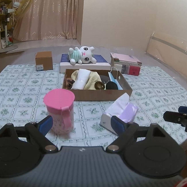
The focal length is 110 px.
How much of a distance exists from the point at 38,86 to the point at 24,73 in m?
0.237

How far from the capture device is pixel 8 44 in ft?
4.290

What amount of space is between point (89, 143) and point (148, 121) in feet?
0.923

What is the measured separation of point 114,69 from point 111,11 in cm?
110.3

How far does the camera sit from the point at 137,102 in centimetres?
53.3

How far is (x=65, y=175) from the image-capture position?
38mm

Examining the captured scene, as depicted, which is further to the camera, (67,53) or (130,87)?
(67,53)

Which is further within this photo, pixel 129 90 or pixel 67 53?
pixel 67 53

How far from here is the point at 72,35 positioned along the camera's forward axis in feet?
6.202

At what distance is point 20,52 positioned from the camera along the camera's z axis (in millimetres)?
1218

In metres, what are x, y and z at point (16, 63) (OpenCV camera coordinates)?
(-0.676, -0.267, 0.745)

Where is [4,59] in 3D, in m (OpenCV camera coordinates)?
(-1.357, -0.526, 1.180)

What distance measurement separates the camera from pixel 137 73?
79.6 centimetres

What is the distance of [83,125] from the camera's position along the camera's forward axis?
1.277ft

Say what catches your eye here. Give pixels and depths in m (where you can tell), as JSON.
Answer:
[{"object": "open cardboard box", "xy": [103, 94], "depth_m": 0.487}, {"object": "purple tissue box", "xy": [121, 113], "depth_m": 0.357}, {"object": "blue face mask", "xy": [115, 80]}, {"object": "small brown carton", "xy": [44, 60], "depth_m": 0.657}, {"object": "yellow towel", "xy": [92, 82], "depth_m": 0.530}, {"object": "rolled white towel", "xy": [81, 78], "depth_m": 0.487}]

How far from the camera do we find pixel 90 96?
482mm

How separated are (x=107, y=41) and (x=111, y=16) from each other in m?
0.405

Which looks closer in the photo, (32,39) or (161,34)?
(161,34)
